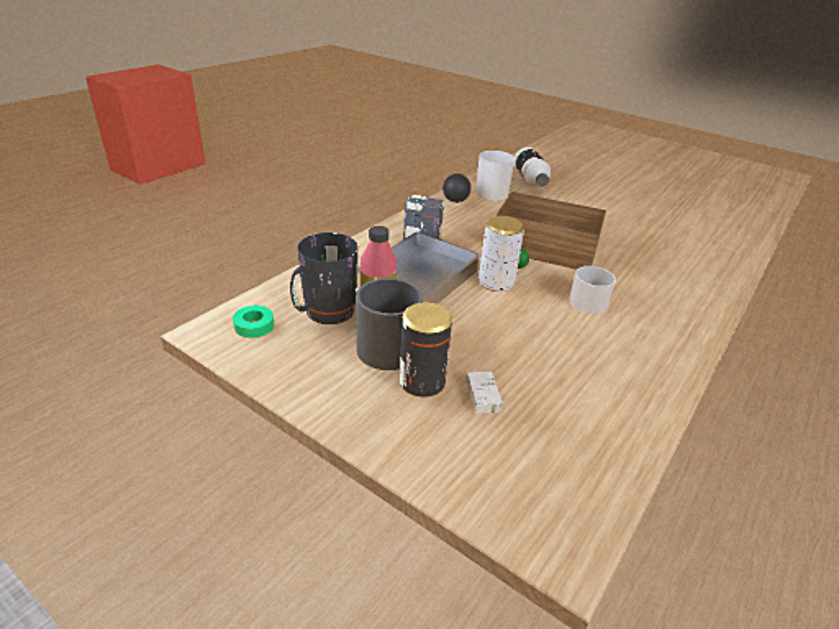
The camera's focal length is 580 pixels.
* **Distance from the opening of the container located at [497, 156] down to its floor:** 8 centimetres
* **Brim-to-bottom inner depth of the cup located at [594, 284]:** 5 centimetres
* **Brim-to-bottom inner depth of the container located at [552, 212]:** 8 centimetres
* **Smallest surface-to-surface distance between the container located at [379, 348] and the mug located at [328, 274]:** 5 centimetres
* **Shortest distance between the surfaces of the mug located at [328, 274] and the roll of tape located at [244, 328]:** 4 centimetres
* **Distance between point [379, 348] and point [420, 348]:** 10 centimetres
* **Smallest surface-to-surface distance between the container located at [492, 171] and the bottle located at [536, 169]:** 6 centimetres
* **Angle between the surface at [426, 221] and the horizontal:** 90 deg
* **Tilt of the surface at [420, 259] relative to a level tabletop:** 0 deg
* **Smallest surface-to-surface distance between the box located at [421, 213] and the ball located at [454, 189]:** 16 centimetres
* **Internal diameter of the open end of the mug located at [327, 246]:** 9 centimetres
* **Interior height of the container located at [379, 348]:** 9 centimetres
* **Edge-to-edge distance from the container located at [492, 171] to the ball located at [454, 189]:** 3 centimetres
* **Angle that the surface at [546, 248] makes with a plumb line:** 0 deg
